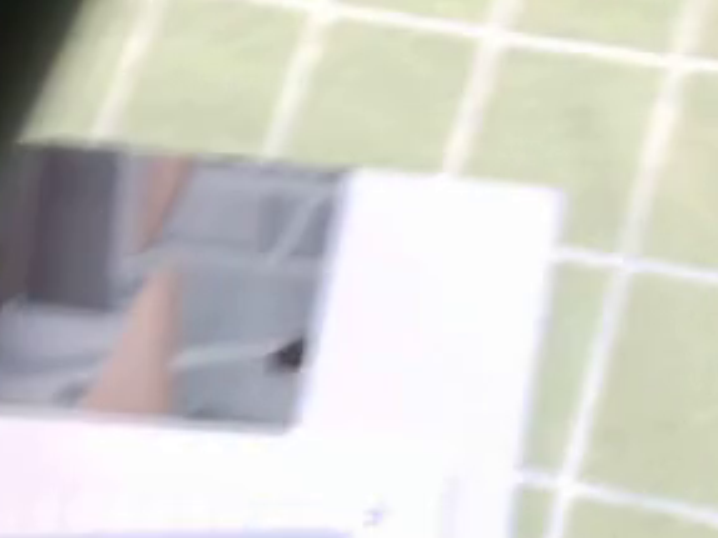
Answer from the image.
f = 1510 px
How far does pixel (366,71) lie from the point of view of this shot? In mm, please. Just the number.

379

Tell me the distance from the viewpoint to pixel (283,331). In mm, please. Just the number.

345

Find the distance between pixel (666,341) and the camera. In mm, please. Just the number.

340

